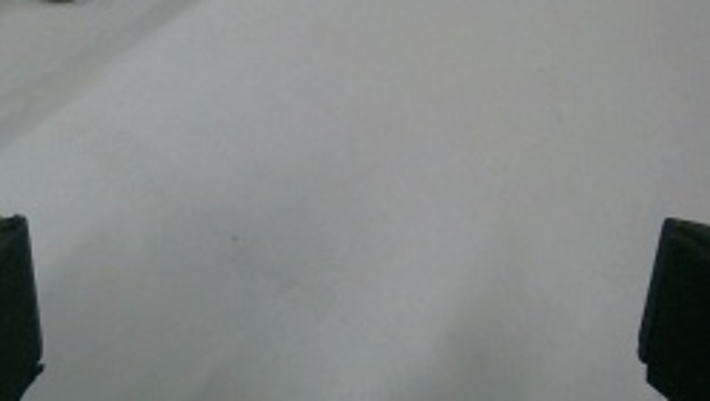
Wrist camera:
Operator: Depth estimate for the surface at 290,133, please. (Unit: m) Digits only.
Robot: 0.17
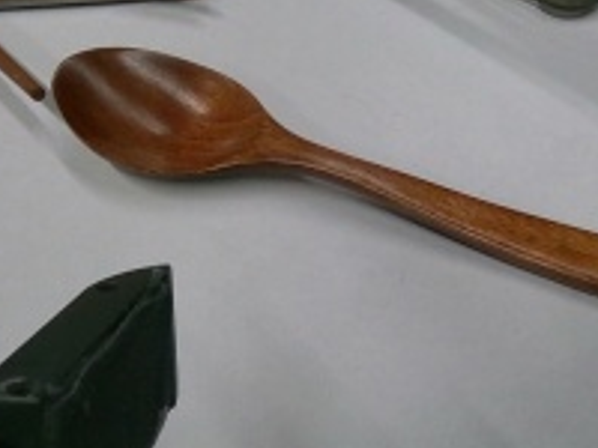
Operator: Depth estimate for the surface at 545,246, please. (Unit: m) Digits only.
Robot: 0.15
